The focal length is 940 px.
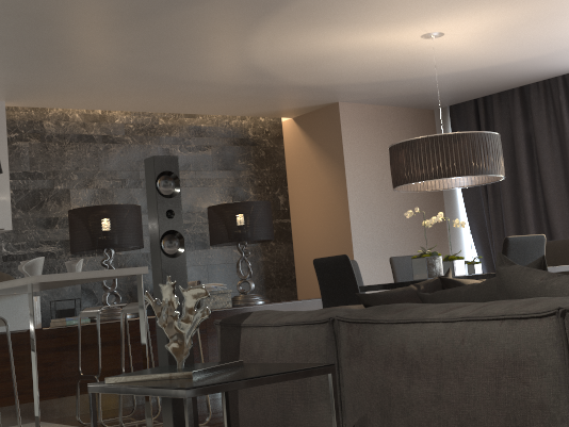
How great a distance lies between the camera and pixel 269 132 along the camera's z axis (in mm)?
9503

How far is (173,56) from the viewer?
6722 mm

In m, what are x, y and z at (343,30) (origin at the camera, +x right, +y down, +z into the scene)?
(0.41, -1.25, 6.35)

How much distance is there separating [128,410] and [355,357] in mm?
4969

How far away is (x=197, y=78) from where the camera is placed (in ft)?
24.4

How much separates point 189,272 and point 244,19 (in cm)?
345

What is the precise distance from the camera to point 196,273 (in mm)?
8868

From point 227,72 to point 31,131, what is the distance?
193 cm

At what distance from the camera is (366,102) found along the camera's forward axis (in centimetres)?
896

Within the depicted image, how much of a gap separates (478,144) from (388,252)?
2.89 metres

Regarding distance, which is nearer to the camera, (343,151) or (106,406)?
(106,406)

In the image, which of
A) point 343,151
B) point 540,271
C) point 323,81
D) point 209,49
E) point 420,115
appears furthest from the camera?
point 420,115

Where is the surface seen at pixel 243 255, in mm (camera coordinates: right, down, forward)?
(-371, 381, 8773)

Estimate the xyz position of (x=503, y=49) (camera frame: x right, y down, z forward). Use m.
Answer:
(1.73, -1.30, 7.24)

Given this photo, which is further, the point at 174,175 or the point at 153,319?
the point at 153,319

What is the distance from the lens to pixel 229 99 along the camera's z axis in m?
8.32

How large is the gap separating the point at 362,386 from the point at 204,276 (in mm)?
6345

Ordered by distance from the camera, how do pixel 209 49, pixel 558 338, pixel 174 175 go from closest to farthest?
1. pixel 558 338
2. pixel 174 175
3. pixel 209 49

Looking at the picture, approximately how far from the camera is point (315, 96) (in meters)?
8.48

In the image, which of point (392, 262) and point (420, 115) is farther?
point (420, 115)

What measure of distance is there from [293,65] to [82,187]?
2317 millimetres

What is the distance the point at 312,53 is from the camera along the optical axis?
6.93 meters

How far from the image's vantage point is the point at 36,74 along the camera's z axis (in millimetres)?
6913
